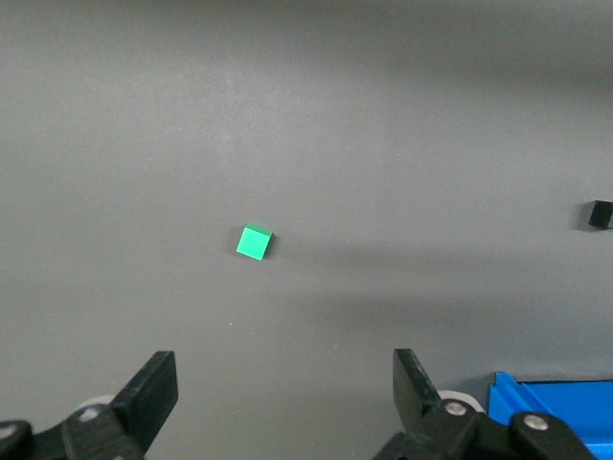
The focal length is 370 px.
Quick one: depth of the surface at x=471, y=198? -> 51.6 centimeters
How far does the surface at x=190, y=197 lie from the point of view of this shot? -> 51.7 centimeters
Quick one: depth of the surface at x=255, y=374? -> 56.1 centimeters
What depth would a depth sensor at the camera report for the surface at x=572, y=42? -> 48.2 centimeters
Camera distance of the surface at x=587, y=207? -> 51.7 centimeters
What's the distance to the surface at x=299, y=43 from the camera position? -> 48.2 centimeters
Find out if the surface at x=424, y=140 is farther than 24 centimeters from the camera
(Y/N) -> Y
